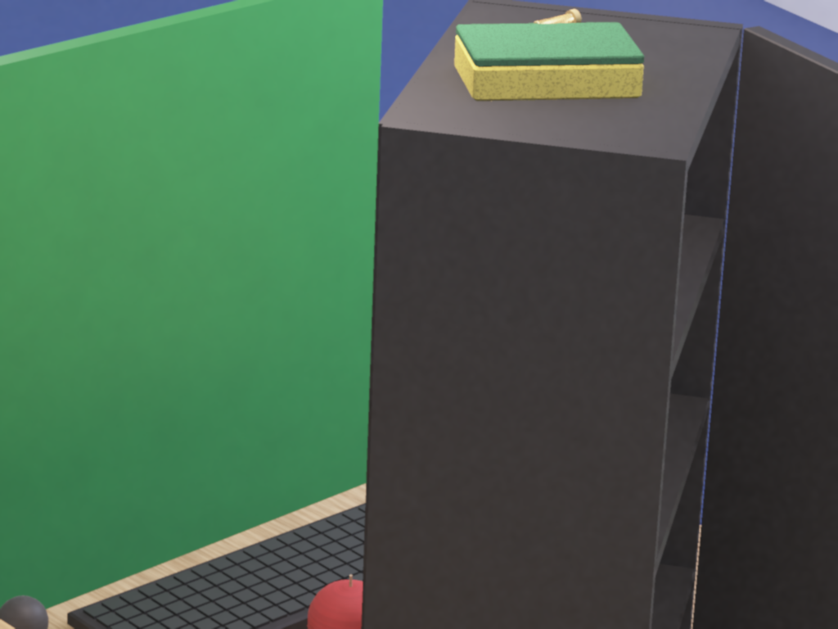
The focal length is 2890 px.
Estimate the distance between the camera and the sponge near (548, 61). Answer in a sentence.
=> The distance between the lens and the sponge near (548, 61) is 1.89 metres.
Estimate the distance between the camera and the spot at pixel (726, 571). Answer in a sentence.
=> The distance between the lens and the spot at pixel (726, 571) is 2.20 metres.
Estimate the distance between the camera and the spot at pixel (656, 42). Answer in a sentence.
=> The distance between the lens and the spot at pixel (656, 42) is 2.02 metres.
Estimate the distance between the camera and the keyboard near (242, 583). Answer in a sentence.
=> The distance between the lens and the keyboard near (242, 583) is 2.47 metres.
